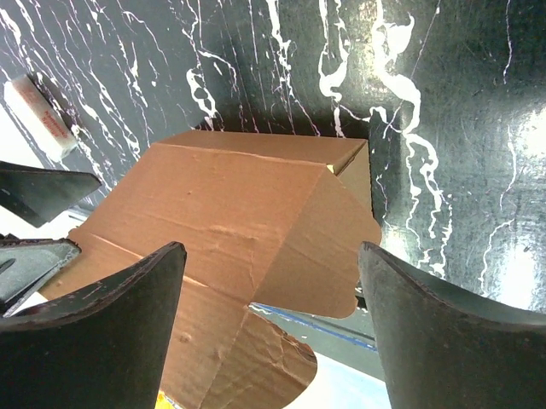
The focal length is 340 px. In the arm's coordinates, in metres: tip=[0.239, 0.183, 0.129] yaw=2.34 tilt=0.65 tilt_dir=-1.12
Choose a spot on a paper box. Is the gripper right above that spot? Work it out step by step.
Paper box: at (268, 210)
Spot straight below the gripper: (337, 185)
Gap right in the picture ≈ -0.025 m
Gap up in the picture ≈ -0.008 m
Picture right, in the arm's axes = (cos(yaw), sin(yaw)) = (cos(2.34), sin(2.34)) = (-0.696, 0.718)
Picture up, in the arm's axes = (-sin(yaw), cos(yaw)) = (-0.718, -0.696)
Move = gap right × picture right + gap up × picture up = -0.025 × (-0.696, 0.718) + (-0.008) × (-0.718, -0.696) = (0.023, -0.012) m
New position = tip + move = (0.239, 0.183) + (0.023, -0.012) = (0.262, 0.171) m
Length of the move = √(0.023² + (-0.012)²) = 0.026 m
Lined up (within 0.02 m)? 0.026 ≥ 0.02, so no
